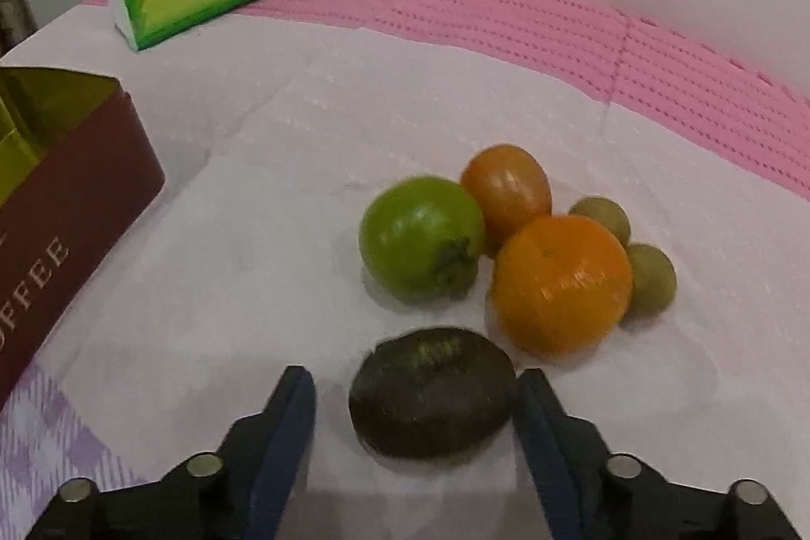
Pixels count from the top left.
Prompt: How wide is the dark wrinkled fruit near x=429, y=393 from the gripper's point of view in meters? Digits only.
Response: 0.038

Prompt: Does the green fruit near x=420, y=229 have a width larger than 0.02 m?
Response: yes

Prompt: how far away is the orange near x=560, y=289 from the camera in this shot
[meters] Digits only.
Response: 0.111

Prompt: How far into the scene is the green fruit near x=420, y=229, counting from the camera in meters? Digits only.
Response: 0.121

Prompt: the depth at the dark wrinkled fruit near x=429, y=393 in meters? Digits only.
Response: 0.098

